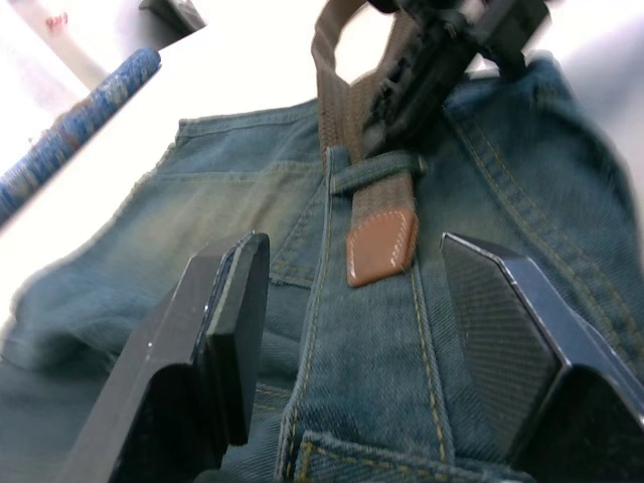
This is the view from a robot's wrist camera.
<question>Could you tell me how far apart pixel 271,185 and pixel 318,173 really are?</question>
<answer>Roughly 3.5 cm.</answer>
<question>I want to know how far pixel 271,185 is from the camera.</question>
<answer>I'd estimate 27.0 cm.</answer>
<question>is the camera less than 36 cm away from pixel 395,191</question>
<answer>yes</answer>
